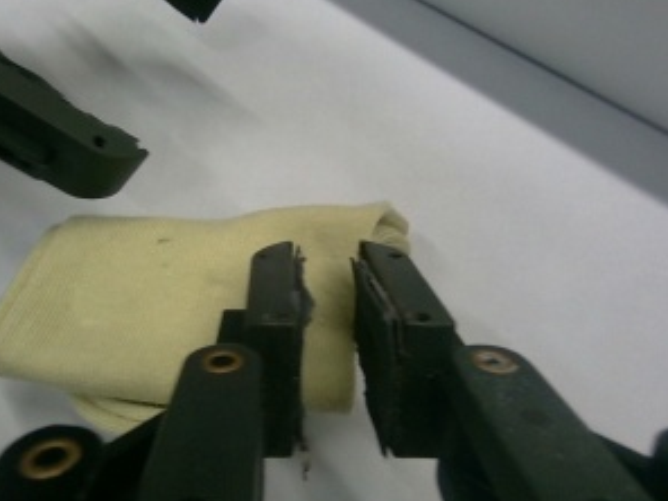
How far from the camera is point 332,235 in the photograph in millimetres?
113

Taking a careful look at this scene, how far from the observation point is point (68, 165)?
0.352 ft

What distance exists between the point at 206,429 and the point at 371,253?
51 millimetres

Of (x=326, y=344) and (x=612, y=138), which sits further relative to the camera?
(x=612, y=138)

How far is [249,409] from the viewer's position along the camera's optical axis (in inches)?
2.31

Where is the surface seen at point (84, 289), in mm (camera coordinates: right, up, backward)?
(-53, -8, -99)

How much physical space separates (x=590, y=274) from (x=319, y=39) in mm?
139

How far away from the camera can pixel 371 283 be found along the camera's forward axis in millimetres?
90

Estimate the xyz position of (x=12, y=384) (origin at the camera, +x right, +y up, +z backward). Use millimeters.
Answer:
(-87, -37, -124)

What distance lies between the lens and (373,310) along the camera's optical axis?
0.086 meters

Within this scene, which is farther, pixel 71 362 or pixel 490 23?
pixel 490 23

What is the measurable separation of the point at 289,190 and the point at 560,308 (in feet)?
0.286

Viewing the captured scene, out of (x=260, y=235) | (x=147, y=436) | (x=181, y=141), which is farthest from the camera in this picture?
(x=181, y=141)

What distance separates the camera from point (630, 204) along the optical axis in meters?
0.161

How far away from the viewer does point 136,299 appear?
0.099 metres

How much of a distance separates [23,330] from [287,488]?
0.068 m

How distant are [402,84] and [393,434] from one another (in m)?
0.149

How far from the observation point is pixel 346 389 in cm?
9.2

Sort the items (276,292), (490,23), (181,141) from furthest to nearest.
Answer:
(490,23) → (181,141) → (276,292)

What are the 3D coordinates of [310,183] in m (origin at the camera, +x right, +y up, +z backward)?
(-0.008, 0.022, -0.165)

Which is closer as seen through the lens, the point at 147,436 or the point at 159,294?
the point at 147,436

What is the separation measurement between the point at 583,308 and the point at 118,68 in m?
0.191

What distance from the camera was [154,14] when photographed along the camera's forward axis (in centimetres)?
21.9
